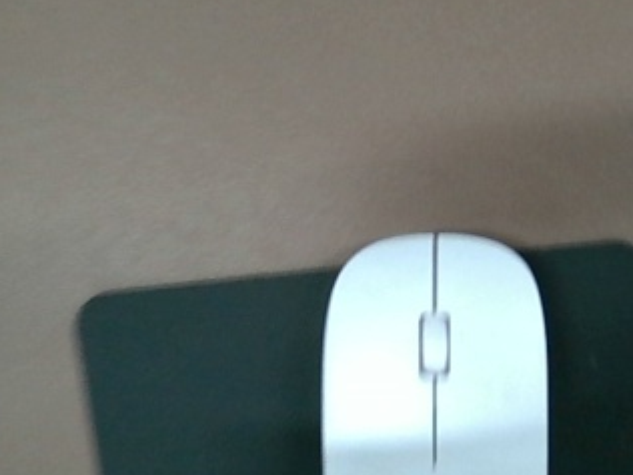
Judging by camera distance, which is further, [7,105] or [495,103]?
[7,105]

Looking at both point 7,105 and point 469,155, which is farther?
point 7,105

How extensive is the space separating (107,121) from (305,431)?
10.2 centimetres

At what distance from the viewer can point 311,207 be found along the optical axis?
0.711 ft

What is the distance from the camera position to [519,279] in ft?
0.61

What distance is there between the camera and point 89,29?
22.6 centimetres

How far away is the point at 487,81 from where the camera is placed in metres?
0.21

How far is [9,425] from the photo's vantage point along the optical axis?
0.766ft

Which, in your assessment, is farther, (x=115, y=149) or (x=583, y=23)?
(x=115, y=149)

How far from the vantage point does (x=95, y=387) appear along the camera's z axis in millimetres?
228

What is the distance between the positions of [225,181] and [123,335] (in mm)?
53

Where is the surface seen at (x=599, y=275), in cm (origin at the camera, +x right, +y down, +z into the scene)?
(7.6, 1.0, 20.2)

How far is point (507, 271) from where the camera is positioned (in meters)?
0.18

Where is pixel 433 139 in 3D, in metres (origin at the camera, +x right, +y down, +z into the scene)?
(0.032, -0.026, 0.210)

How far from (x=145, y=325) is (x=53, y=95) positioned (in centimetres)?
6.8

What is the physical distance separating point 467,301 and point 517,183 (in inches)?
1.61

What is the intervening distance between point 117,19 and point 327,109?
62 millimetres

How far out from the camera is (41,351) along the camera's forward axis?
23.1cm

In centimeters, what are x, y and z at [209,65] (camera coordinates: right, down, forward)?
(-2.8, -4.6, 22.1)

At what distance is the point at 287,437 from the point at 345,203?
0.223 ft

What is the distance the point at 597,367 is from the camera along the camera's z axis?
0.20m
